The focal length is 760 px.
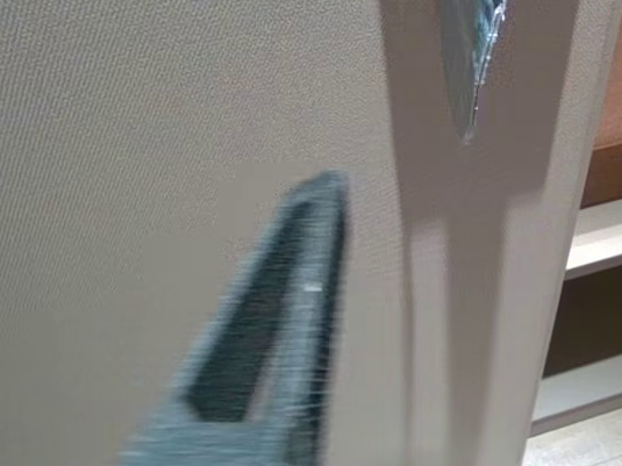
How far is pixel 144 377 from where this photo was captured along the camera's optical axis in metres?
0.433

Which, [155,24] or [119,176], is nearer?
[155,24]

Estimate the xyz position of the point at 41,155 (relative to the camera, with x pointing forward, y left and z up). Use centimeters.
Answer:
(30.0, 9.8, 2.9)

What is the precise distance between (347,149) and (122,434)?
0.242 m

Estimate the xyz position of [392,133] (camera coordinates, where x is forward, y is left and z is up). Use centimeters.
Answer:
(33.4, -3.6, 4.4)

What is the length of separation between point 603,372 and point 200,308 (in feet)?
2.404

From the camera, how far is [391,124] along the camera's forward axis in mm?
330

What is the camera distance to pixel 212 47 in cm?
27.9

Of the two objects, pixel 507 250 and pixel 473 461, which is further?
pixel 473 461

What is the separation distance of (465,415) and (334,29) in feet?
1.323

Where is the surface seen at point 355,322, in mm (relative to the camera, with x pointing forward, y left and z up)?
(446, -27, -52)

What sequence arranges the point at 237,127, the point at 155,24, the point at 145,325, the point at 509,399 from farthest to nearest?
the point at 509,399 → the point at 145,325 → the point at 237,127 → the point at 155,24

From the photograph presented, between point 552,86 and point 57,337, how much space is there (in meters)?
0.262

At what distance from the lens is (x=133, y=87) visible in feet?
0.935

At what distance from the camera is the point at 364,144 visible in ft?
1.099

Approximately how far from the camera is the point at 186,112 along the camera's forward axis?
0.299 metres

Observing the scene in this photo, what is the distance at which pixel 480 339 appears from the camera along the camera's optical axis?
0.510 meters

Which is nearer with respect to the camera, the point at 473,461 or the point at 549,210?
the point at 549,210

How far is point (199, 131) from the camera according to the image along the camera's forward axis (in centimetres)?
30.8

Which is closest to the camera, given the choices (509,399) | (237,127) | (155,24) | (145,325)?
(155,24)

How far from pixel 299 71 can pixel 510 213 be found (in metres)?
0.166

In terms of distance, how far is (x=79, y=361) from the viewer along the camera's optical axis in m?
0.406
